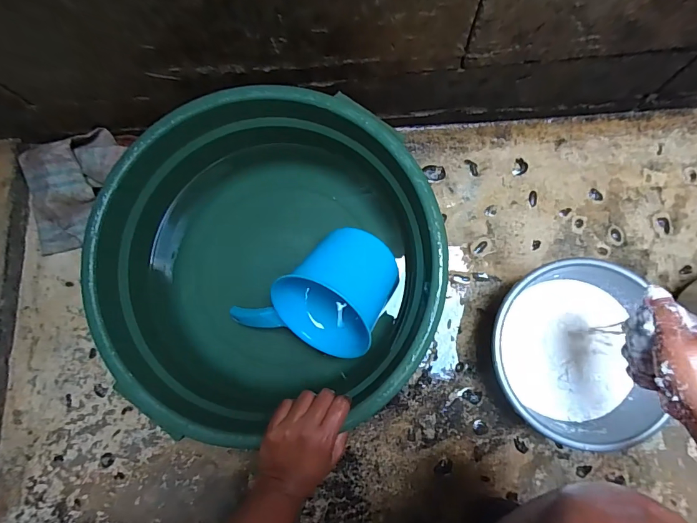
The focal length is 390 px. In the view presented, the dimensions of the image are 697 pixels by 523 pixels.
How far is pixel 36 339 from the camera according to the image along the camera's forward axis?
0.630 meters

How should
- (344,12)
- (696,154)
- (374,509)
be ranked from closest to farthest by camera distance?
(344,12) → (374,509) → (696,154)

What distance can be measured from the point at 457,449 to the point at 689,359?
334mm

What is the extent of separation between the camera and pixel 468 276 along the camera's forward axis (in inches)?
24.61

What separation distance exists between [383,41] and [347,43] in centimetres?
4.3

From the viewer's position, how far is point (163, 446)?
1.976 ft

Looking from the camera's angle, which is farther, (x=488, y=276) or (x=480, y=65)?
(x=488, y=276)

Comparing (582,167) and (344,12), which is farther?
(582,167)

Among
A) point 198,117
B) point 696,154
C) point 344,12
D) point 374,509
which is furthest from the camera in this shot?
point 696,154

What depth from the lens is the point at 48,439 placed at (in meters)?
0.613

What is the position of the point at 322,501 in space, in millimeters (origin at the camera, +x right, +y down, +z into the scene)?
(-39, 366, 578)

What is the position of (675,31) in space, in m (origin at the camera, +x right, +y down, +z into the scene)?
(0.376, -0.263, 0.464)

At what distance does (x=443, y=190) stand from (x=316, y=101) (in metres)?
0.268

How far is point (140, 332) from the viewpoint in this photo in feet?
1.636

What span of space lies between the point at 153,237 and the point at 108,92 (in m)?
0.208

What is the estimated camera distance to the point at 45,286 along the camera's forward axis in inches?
25.39

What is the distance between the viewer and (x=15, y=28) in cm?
43.6

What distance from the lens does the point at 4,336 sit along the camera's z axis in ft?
1.998

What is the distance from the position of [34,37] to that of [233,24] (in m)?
0.229

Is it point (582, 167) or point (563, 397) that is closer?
point (563, 397)

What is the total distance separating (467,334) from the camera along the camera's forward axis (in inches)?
24.06

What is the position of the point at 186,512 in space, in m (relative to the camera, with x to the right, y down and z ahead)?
(-0.250, 0.390, 0.586)

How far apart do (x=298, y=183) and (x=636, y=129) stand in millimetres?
553
